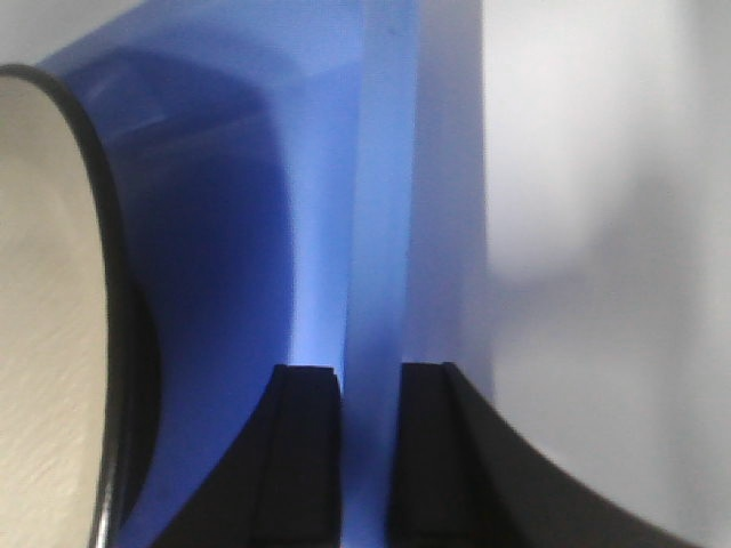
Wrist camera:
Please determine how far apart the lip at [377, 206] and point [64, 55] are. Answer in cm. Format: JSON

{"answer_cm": 19.1}

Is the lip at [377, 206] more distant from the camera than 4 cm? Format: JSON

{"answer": true}

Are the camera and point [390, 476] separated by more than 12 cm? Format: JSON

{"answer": false}

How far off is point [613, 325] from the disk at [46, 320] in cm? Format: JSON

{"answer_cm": 17.6}

